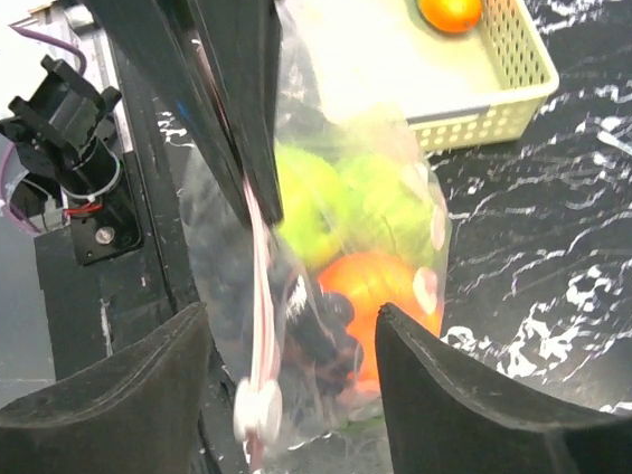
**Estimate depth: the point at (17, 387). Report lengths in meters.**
approx. 0.432 metres

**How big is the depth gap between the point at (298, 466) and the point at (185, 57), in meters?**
approx. 0.255 metres

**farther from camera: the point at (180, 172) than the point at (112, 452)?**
yes

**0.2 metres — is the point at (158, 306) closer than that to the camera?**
no

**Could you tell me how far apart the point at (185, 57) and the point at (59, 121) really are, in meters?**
approx. 0.330 metres

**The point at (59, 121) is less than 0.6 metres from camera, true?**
yes

